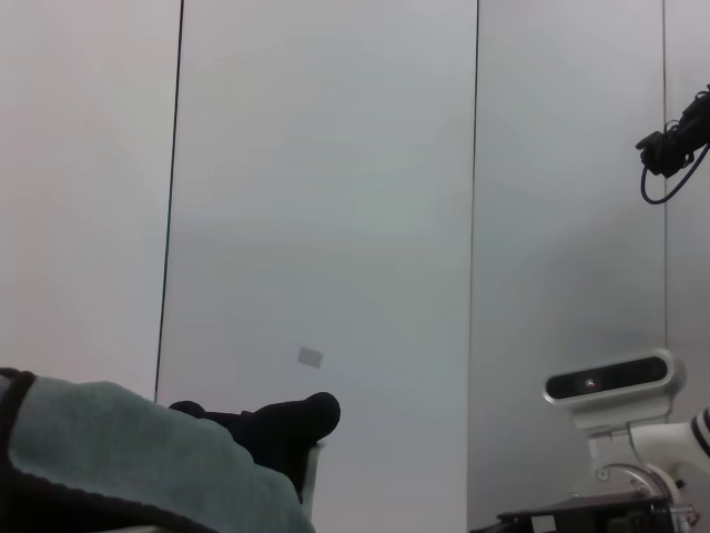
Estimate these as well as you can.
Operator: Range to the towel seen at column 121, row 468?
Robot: around 36cm
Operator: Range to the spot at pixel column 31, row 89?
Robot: around 71cm
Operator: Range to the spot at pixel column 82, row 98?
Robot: around 76cm
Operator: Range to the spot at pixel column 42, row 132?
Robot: around 72cm
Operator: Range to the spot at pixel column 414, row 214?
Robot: around 90cm
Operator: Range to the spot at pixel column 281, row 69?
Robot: around 92cm
